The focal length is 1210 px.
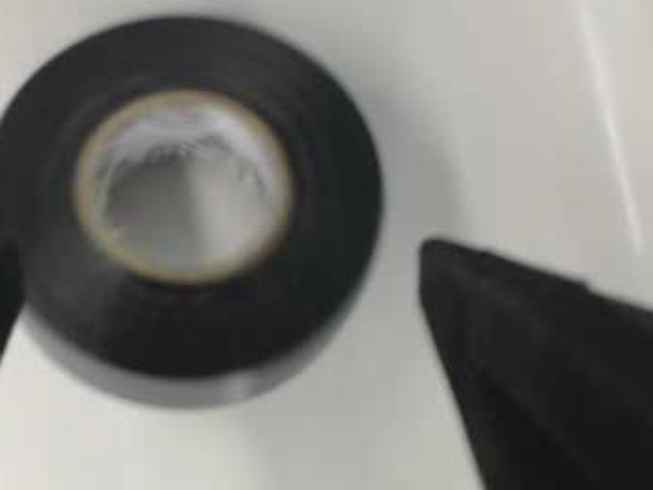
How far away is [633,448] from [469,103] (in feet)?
0.564

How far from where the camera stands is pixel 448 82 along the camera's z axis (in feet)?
0.849

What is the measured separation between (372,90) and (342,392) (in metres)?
0.063

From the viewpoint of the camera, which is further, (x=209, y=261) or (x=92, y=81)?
(x=209, y=261)

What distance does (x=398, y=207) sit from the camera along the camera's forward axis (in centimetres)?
25.1

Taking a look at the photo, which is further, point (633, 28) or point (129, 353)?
point (633, 28)

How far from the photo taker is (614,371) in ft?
0.329

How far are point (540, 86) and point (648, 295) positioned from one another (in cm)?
5.0

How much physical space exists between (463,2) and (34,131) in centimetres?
10.0

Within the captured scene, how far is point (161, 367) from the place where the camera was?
21.5cm

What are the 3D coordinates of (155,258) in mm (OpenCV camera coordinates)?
(-33, 3, 236)

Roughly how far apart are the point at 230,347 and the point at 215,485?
0.032 metres

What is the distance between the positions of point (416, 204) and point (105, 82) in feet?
0.233

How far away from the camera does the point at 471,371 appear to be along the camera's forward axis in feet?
0.454

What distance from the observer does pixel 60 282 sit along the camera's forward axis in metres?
0.212

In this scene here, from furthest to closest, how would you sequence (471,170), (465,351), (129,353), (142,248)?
(471,170) → (142,248) → (129,353) → (465,351)

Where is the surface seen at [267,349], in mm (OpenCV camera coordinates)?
(-11, 19, 220)

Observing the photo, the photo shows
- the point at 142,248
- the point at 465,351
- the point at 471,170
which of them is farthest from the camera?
the point at 471,170

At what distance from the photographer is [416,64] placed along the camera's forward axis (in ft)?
0.845

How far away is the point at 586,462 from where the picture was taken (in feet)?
0.339

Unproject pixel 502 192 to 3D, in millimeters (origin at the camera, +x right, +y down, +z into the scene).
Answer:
(37, -11, 258)

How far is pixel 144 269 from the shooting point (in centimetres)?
21.6

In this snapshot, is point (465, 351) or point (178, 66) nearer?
point (465, 351)
